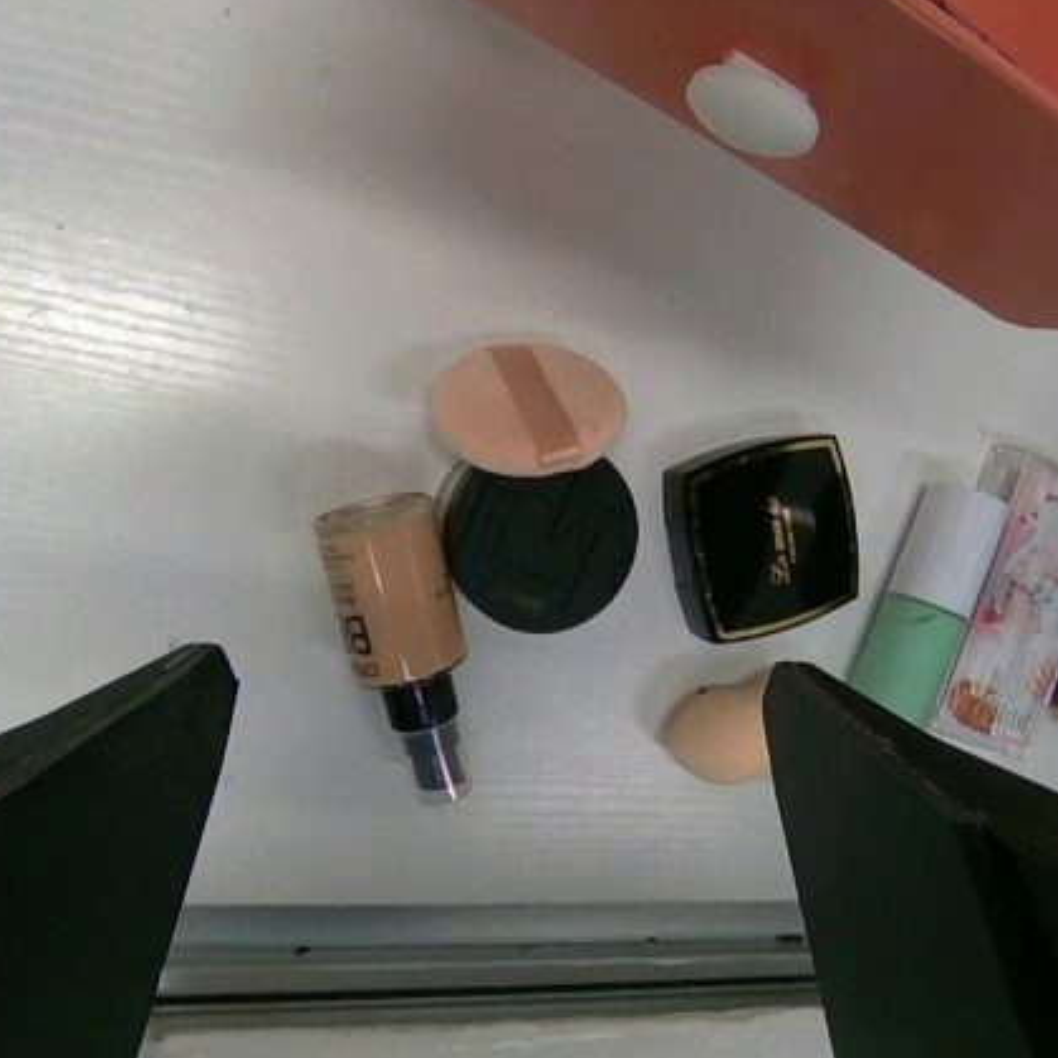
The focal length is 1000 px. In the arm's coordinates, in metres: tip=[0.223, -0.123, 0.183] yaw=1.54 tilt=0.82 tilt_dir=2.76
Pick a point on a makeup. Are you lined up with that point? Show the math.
Makeup: at (377, 541)
Where the gripper would land, going straight down: (337, 560)
Gap right in the picture ≈ 0.011 m
Gap up in the picture ≈ 0.005 m
Picture right, in the arm's axes = (cos(yaw), sin(yaw)) = (cos(1.54), sin(1.54)) = (0.031, 1.000)
Picture up, in the arm's axes = (-sin(yaw), cos(yaw)) = (-1.000, 0.031)
Move = gap right × picture right + gap up × picture up = 0.011 × (0.031, 1.000) + 0.005 × (-1.000, 0.031) = (-0.005, 0.011) m
Target = tip + move = (0.223, -0.123) + (-0.005, 0.011) = (0.218, -0.112) m
Distance to move = √((-0.005)² + 0.011²) = 0.012 m
Lined up (within 0.02 m)? 0.012 < 0.02, so yes
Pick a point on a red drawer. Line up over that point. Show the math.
Red drawer: at (1001, 180)
Where the gripper would land, going straight down: (337, 560)
Gap right in the picture ≈ 0.077 m
Gap up in the picture ≈ 0.075 m
Picture right, in the arm's axes = (cos(yaw), sin(yaw)) = (cos(1.54), sin(1.54)) = (0.031, 1.000)
Picture up, in the arm's axes = (-sin(yaw), cos(yaw)) = (-1.000, 0.031)
Move = gap right × picture right + gap up × picture up = 0.077 × (0.031, 1.000) + 0.075 × (-1.000, 0.031) = (-0.073, 0.079) m
Target = tip + move = (0.223, -0.123) + (-0.073, 0.079) = (0.150, -0.044) m
Distance to move = √((-0.073)² + 0.079²) = 0.108 m
Already lined up (within 0.02 m)? 0.108 ≥ 0.02, so no
